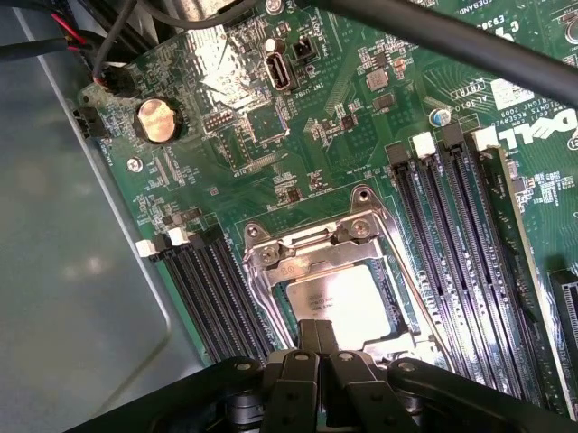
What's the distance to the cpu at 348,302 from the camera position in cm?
16.7 centimetres or so.
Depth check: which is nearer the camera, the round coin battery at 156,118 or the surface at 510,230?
The surface at 510,230.
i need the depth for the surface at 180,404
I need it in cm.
I'd estimate 8.2 centimetres.
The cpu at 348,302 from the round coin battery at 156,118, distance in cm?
It's about 12.5 centimetres.
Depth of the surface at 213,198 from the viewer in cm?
It's about 17.7 centimetres away.
